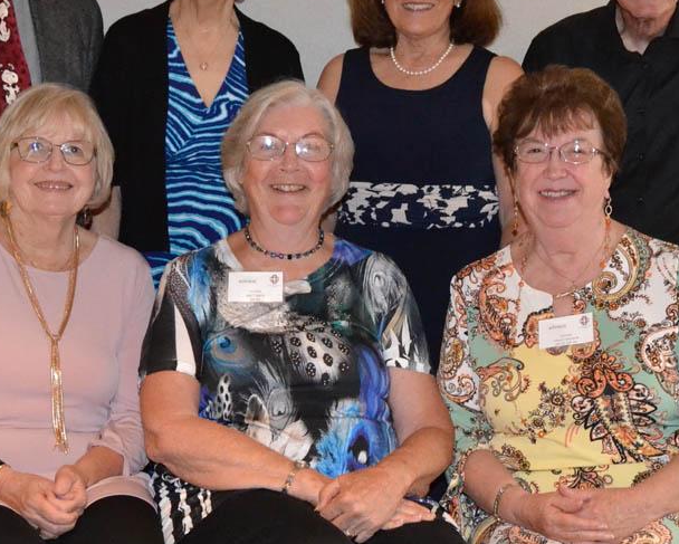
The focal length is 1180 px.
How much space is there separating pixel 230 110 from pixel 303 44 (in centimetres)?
70

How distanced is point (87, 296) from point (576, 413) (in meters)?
1.12

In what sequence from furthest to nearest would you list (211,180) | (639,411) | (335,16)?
(335,16)
(211,180)
(639,411)

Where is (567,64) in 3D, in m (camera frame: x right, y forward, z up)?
(0.64, 3.33, 0.58)

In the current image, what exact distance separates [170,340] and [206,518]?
1.26 ft

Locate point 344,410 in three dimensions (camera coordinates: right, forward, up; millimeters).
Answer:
(10, 2531, -295)

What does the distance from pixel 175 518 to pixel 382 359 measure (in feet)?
1.85

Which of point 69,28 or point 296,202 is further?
point 69,28

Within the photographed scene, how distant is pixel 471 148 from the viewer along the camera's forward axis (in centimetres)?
314

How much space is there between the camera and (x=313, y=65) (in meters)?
3.75

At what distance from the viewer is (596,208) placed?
2.64 metres

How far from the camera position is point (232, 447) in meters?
2.40

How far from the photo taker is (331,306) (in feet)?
8.56

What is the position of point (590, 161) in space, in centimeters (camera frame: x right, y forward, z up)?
(55, 262, 24)

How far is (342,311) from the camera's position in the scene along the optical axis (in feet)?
8.56

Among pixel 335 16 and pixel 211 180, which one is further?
pixel 335 16

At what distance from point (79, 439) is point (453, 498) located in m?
0.84

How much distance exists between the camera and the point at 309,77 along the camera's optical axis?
376 cm

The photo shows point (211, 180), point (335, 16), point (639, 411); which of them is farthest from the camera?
point (335, 16)

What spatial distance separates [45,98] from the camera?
272 centimetres

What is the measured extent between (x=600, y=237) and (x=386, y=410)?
2.00 feet

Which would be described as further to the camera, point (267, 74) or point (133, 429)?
point (267, 74)

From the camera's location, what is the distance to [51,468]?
2.55m
